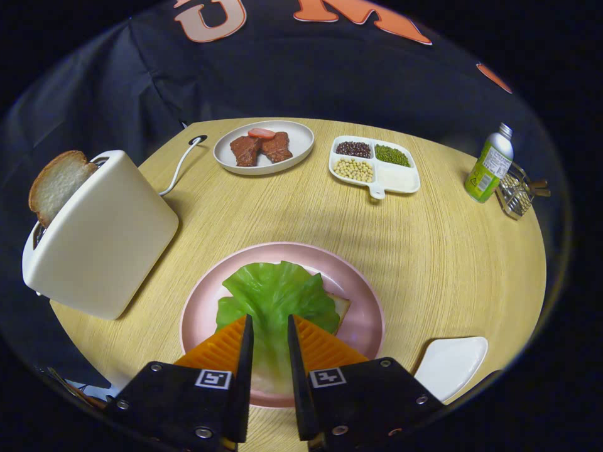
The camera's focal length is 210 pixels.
Question: Does the leafy greens at [274, 292] appear deeper in the image than the divided dish at [373, 165]?
Answer: No

Question: Does the white toaster at [104, 238] appear deeper in the image than the spot at pixel [406, 284]?
Answer: No

Question: Does the pink plate at [364, 295] appear deeper in the image than the spot at pixel [380, 284]?
Answer: No

Question: Does the spot at pixel [284, 183] appear deeper in the image than the spot at pixel [220, 295]?
Answer: Yes

Question: Does the spot at pixel [420, 228] appear deeper in the image than the spot at pixel [257, 311]?
Answer: Yes

Question: Along the viewing direction, how far away is the spot at pixel [336, 303]?
Answer: 186 mm

